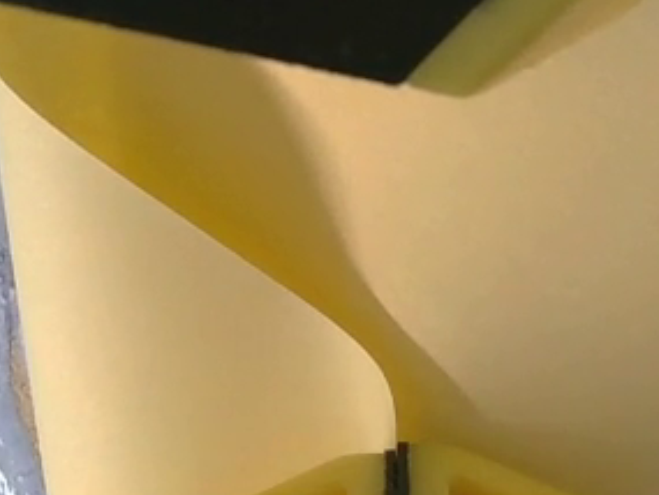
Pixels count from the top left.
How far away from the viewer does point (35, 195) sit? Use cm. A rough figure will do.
around 11 cm
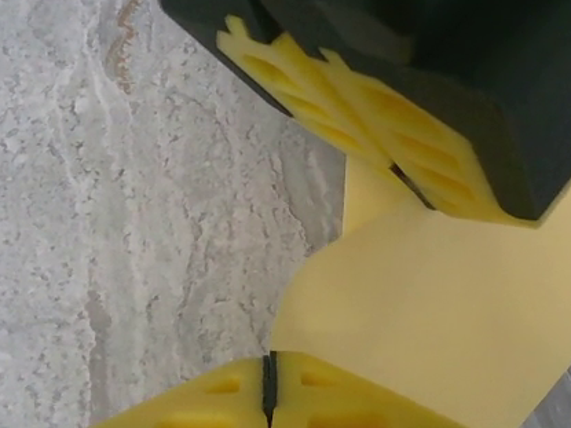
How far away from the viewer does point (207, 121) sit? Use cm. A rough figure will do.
around 16 cm
